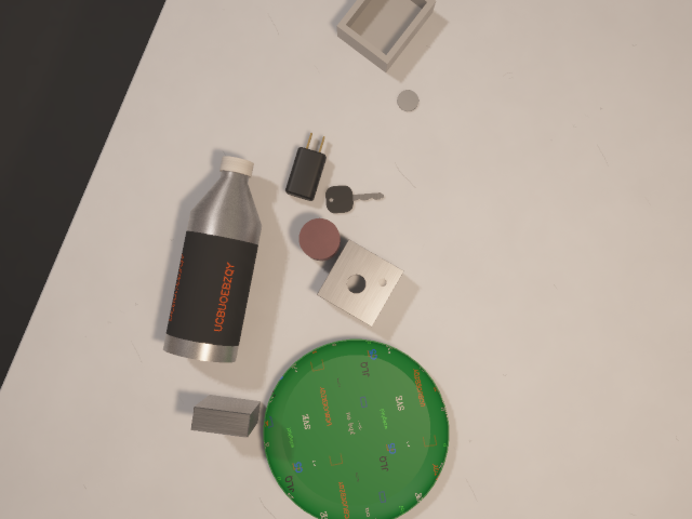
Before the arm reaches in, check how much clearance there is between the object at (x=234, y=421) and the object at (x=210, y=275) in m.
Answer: 0.039
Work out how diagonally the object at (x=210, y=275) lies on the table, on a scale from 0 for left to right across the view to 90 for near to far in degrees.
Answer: 79
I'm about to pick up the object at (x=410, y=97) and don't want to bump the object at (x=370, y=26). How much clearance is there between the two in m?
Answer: 0.025
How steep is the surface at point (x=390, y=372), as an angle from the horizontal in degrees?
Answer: 0
